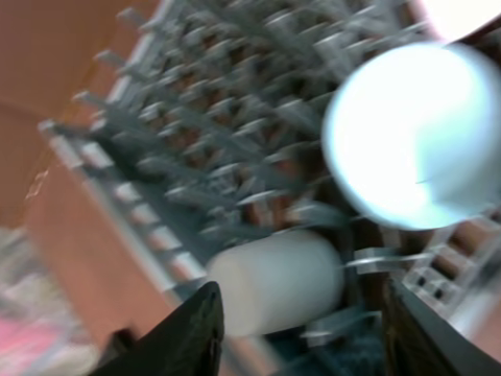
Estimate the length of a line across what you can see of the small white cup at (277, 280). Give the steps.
Actual size ~ 6.1 cm
Edge pixels: (265, 240), (292, 327)
Apparent size = sqrt((292 - 265)**2 + (327 - 240)**2) = 91 px
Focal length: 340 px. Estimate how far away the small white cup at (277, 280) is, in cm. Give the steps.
Distance = focal length * actual size / apparent size = 340 * 6.1 / 91 = 22.8 cm
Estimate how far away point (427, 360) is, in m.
0.064
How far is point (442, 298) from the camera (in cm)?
24.0
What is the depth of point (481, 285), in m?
0.232
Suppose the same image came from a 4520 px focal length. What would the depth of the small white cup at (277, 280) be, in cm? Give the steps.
Distance = focal length * actual size / apparent size = 4520 * 6.1 / 91 = 303.0 cm
